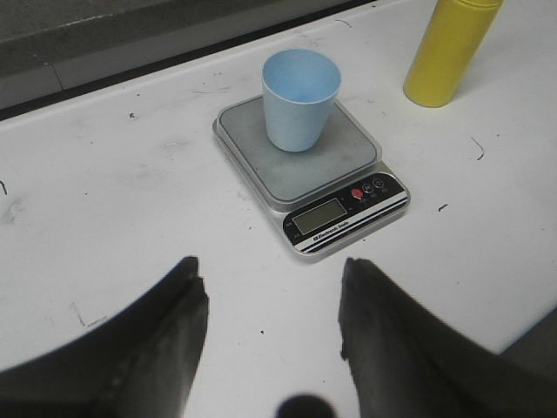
Input: Ignore everything else; how wide is the cup @ (x=300, y=77)?
1. 0.064 m 2. 0.115 m
Output: 1
Input: What's the end-to-end length of the cup @ (x=300, y=77)?
1. 0.099 m 2. 0.195 m
Output: 1
Input: From where this photo was taken, how far away is the scale?
1. 0.652 m 2. 0.971 m 3. 0.293 m 4. 0.437 m
Output: 4
Input: What depth would a depth sensor at the camera report for the bottle?
1. 0.288 m 2. 0.461 m 3. 0.739 m 4. 1.184 m
Output: 2
